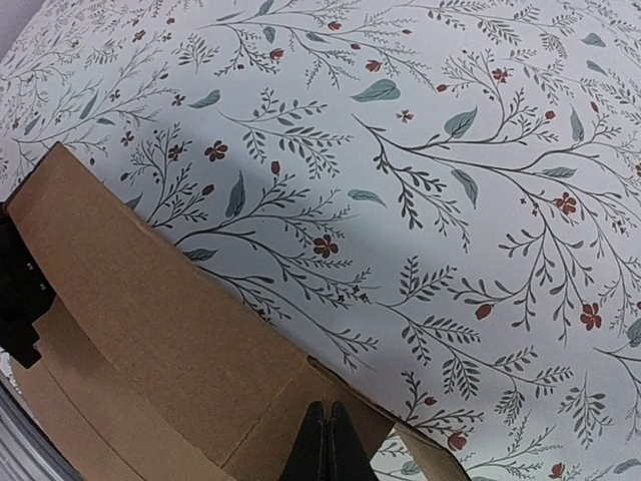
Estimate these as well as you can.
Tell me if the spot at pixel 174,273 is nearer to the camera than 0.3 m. Yep.
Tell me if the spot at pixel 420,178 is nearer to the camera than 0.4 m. Yep.
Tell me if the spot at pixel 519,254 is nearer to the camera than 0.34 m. Yep.
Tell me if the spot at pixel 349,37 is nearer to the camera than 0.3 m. Yep.
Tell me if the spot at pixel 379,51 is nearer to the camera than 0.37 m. Yep.
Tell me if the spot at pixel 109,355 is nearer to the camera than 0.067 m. Nope.
